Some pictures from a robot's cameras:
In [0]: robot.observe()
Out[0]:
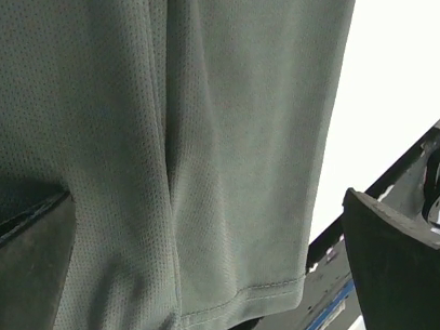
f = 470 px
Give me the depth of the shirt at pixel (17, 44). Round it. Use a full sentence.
The shirt at pixel (17, 44) appears at a camera distance of 12 cm.
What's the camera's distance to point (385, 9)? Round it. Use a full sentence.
The picture puts point (385, 9) at a depth of 24 cm.
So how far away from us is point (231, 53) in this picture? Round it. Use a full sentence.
The distance between the lens and point (231, 53) is 17 cm.
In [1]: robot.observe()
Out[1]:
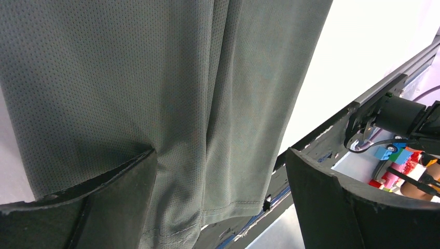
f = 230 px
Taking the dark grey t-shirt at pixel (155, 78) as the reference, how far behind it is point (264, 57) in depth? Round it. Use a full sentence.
Taking the dark grey t-shirt at pixel (155, 78) as the reference, point (264, 57) is farther away by 5 cm.
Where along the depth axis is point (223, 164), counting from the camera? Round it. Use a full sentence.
The z-distance from the camera to point (223, 164) is 19 cm.
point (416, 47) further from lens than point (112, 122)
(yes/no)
Yes.
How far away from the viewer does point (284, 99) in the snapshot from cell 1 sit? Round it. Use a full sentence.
Relative to the camera, point (284, 99) in the snapshot from cell 1 sits at a depth of 21 cm.
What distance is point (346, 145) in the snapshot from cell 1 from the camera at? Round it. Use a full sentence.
Point (346, 145) in the snapshot from cell 1 appears at a camera distance of 38 cm.
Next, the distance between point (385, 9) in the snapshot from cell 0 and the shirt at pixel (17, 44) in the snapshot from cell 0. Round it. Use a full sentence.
Point (385, 9) in the snapshot from cell 0 and the shirt at pixel (17, 44) in the snapshot from cell 0 are 19 cm apart.
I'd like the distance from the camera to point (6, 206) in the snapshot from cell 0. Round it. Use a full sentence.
From the lens, point (6, 206) in the snapshot from cell 0 is about 13 cm away.
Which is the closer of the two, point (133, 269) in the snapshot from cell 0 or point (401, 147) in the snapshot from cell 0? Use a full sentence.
Depth-wise, of point (133, 269) in the snapshot from cell 0 and point (401, 147) in the snapshot from cell 0, the nearer is point (133, 269) in the snapshot from cell 0.
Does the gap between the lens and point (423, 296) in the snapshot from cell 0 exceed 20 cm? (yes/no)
No.
